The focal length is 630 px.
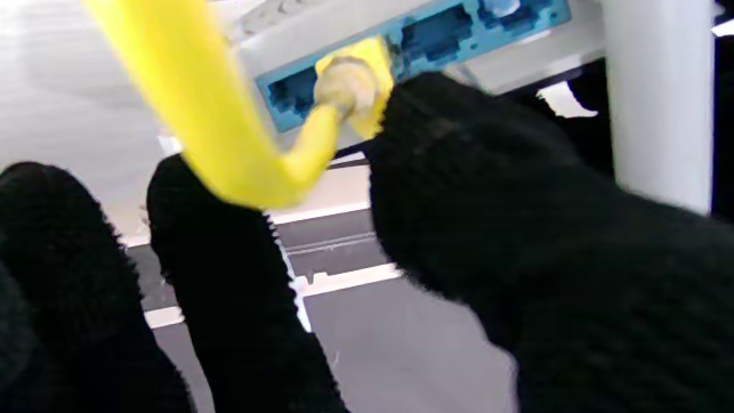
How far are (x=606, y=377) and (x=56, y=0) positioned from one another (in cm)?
18.8

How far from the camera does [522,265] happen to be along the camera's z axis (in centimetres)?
7.0

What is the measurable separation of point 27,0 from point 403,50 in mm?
125

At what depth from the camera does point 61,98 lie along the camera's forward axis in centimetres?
23.9

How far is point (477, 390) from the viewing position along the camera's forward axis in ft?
1.747

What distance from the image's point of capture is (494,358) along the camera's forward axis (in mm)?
555

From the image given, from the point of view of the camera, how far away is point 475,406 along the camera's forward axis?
52.5 centimetres

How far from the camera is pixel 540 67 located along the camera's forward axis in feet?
0.425

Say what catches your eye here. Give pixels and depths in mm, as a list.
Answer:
- blue port [437, 34]: 129 mm

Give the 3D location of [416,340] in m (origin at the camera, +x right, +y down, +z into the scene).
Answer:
(0.036, 0.109, 0.520)

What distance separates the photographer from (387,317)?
512mm

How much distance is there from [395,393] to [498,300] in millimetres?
441

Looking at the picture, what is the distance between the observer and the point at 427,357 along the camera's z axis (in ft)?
1.702

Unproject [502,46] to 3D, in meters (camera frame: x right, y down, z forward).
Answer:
(0.024, -0.030, 0.128)
